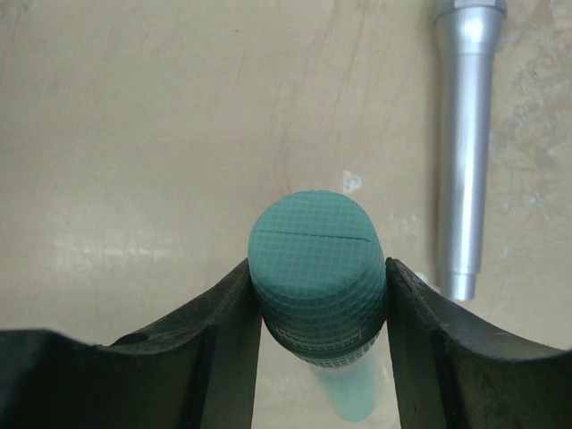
Q: please estimate depth for point [60, 270]
A: Depth: 303 mm.
Q: i need the depth for point [166, 160]
A: 297 mm, roughly.
Q: Camera-to-point [2, 197] range?
A: About 303 mm from the camera.
